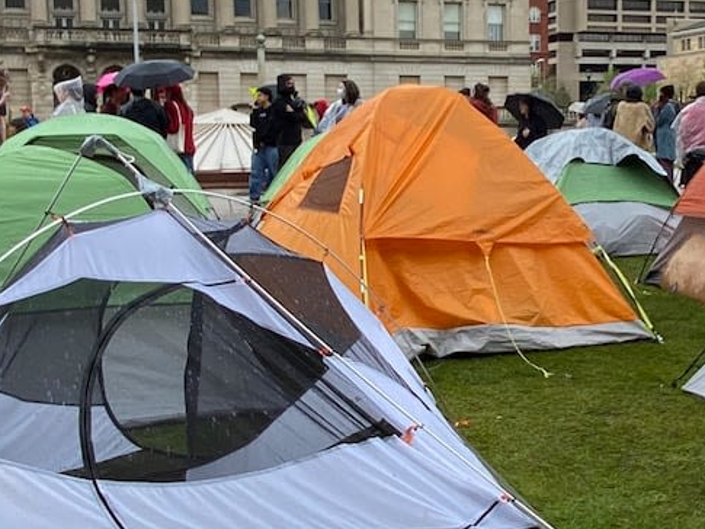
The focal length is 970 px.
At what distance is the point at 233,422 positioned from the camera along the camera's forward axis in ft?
12.6

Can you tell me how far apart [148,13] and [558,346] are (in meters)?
50.0

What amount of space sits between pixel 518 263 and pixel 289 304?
2773mm

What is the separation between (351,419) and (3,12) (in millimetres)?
52353

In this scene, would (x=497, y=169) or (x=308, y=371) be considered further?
(x=497, y=169)

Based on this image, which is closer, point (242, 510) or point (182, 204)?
point (242, 510)

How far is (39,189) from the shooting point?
17.1ft

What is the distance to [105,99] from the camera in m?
11.5

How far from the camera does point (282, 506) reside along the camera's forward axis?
351 centimetres

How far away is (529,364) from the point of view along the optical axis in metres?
6.06

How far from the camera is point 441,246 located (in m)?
6.37

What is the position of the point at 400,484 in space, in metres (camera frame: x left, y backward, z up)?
(-0.18, -3.55, -0.79)

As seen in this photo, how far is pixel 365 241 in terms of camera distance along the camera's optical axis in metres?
6.24

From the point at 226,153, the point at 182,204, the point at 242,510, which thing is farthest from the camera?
the point at 226,153

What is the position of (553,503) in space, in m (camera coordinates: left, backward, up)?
(-0.84, -4.05, -1.00)

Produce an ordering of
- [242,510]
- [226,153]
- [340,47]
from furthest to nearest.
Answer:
[340,47] → [226,153] → [242,510]

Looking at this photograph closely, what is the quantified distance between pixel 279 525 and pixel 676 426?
7.59ft

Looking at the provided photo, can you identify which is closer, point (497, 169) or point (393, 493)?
point (393, 493)

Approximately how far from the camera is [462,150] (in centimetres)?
644

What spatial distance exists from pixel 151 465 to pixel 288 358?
2.10 feet

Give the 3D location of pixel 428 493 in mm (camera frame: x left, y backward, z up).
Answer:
(-280, -3544, -819)

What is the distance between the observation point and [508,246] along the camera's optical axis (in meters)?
6.43

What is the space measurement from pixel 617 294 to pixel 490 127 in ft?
4.81
